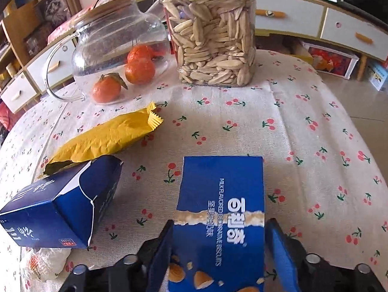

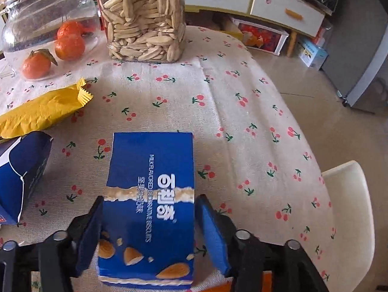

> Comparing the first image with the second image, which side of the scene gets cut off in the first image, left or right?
right
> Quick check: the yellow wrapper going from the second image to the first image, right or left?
right
